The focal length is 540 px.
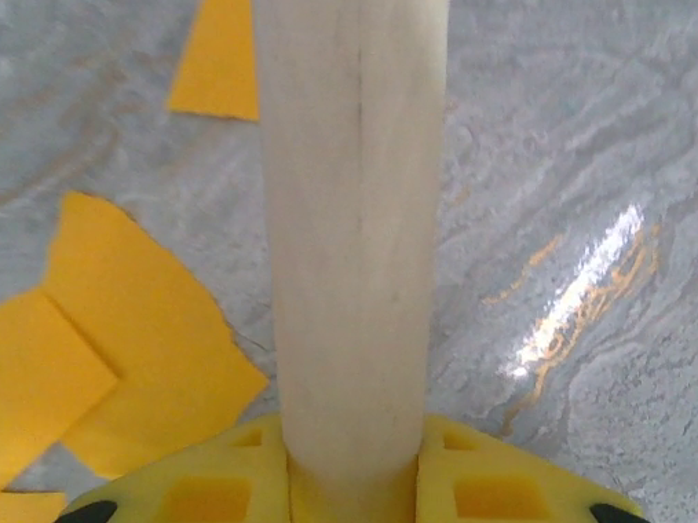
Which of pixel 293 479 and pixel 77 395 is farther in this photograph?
pixel 77 395

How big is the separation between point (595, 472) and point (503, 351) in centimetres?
4.5

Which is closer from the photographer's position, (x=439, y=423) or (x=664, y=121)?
(x=439, y=423)

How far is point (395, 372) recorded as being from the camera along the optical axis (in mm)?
67

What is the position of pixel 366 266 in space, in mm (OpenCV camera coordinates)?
(2, 1, 62)

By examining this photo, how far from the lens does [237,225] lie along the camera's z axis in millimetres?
146

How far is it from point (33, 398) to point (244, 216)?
0.077m

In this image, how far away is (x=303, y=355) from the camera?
67 mm

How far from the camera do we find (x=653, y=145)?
0.146 m

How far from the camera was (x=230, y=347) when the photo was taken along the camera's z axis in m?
0.148

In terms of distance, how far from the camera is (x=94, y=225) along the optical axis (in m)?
0.144

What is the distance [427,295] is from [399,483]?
2.5 cm

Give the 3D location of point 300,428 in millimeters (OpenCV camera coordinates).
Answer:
(-6, 22, 70)

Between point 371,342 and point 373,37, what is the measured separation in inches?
1.33

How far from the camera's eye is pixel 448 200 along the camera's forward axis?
0.146 metres

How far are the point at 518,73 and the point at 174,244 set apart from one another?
0.340 ft

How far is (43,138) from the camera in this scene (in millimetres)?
142

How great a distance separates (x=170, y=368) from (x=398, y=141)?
113 millimetres

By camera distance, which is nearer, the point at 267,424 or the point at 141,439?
the point at 267,424

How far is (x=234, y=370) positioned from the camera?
0.149 meters

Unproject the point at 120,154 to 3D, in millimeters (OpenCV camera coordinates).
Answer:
(-61, -29, 143)
